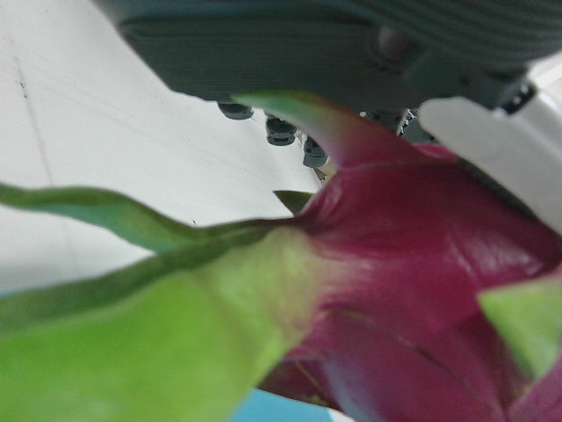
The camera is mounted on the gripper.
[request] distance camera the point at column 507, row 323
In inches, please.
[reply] Approximately 3.5 in
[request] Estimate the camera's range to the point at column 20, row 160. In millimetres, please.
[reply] Approximately 345 mm
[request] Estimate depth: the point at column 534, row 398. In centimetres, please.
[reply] Approximately 9.3 cm
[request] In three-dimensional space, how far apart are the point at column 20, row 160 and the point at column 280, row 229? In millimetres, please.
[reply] Approximately 330 mm
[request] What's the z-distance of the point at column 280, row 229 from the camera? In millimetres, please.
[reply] Approximately 105 mm
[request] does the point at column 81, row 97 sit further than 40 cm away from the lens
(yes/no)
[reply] Yes
